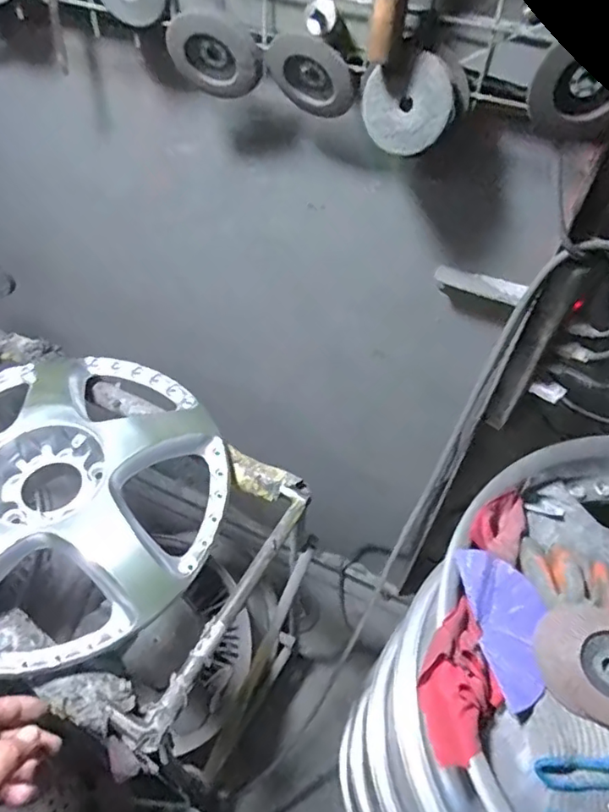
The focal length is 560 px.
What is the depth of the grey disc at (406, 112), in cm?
51.7
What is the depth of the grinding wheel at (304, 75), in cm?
56.3
